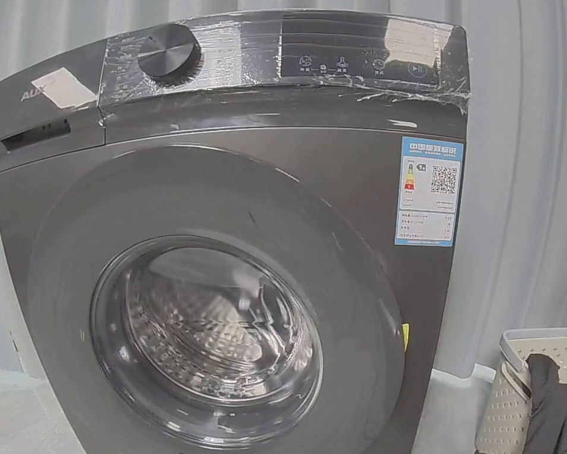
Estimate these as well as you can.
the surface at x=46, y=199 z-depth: 34 centimeters
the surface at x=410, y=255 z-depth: 31 centimeters
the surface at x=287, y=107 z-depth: 30 centimeters
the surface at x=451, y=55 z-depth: 27 centimeters
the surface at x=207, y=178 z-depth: 28 centimeters
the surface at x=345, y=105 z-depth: 29 centimeters
